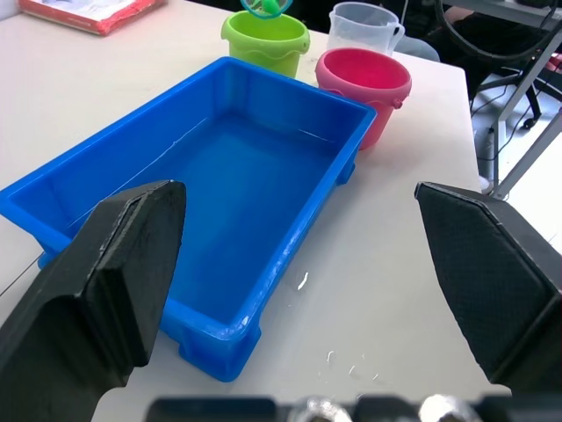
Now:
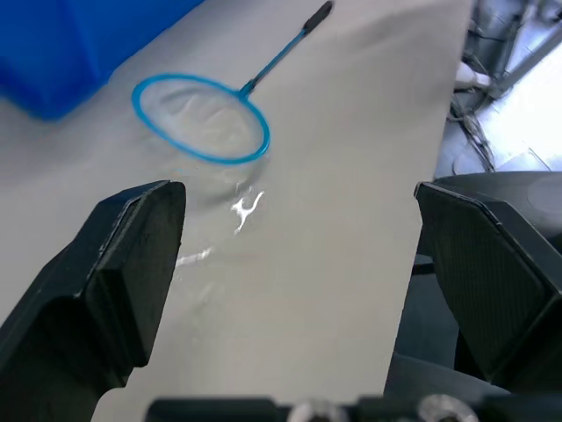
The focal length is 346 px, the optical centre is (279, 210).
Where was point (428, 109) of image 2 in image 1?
hidden
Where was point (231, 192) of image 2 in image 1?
hidden
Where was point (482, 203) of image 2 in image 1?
on the gripper
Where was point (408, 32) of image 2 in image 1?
hidden
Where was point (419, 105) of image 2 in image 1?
hidden
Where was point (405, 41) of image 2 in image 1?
hidden
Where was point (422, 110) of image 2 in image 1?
hidden
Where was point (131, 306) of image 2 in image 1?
on the gripper
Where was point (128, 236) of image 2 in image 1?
on the gripper
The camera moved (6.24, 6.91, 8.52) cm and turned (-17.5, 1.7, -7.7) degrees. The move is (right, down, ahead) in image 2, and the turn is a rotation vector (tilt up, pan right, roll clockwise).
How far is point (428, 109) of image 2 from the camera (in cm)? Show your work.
In image 1: hidden, so can't triangulate
Estimated depth: about 24.3 cm
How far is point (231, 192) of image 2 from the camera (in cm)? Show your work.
In image 1: hidden, so can't triangulate
Estimated depth: about 17.8 cm
